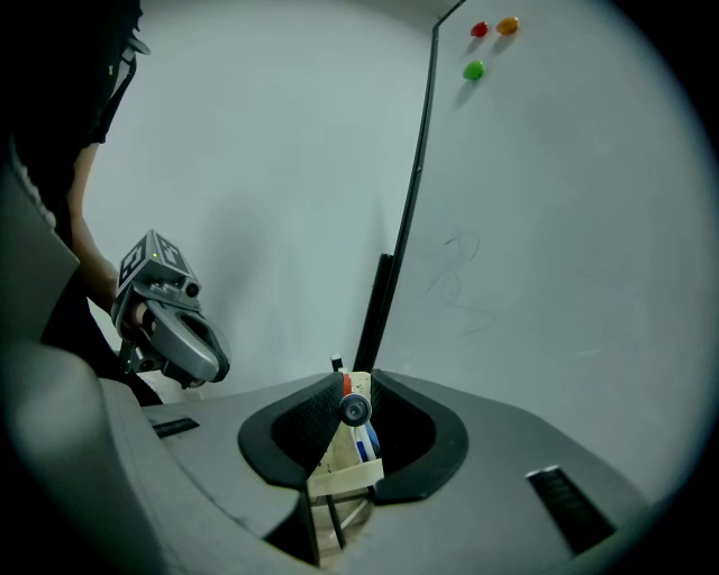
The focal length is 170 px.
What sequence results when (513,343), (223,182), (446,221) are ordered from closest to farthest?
(513,343) < (446,221) < (223,182)

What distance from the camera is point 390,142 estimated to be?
1.936 feet

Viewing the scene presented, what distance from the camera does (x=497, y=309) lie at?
0.091 m

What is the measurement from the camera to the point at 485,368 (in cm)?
8.8

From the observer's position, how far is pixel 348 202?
60.1 centimetres

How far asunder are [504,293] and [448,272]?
52mm

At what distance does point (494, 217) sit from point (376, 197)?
61.0cm

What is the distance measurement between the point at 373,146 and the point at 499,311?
75.2 centimetres

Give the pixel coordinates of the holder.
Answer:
[347,465]

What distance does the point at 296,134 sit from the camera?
478mm

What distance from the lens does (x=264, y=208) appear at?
512 millimetres

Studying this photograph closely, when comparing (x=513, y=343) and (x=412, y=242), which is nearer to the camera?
(x=513, y=343)

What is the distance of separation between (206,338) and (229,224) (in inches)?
20.18

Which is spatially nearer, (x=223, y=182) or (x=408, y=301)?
(x=408, y=301)

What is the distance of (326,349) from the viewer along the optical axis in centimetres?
70.6

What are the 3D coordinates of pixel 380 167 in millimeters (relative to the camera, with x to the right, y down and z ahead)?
(79, -468, 606)

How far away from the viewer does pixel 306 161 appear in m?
0.516

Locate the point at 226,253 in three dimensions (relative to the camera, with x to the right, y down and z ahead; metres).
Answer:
(-0.470, -0.107, 0.499)
